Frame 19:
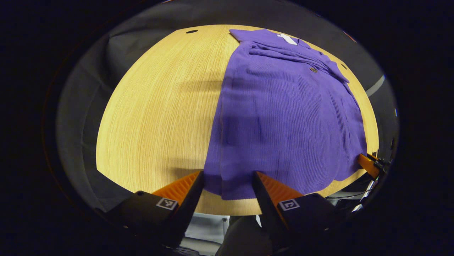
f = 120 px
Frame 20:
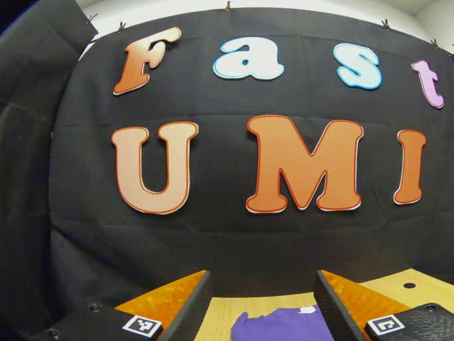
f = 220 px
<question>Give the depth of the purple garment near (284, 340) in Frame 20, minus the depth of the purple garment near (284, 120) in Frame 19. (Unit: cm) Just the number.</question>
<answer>23.4</answer>
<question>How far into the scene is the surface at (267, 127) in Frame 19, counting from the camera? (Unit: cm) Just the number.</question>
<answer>15.5</answer>
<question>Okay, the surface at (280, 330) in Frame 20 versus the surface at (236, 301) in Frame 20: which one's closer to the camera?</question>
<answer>surface at (280, 330) in Frame 20</answer>
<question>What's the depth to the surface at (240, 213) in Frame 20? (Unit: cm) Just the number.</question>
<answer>64.8</answer>
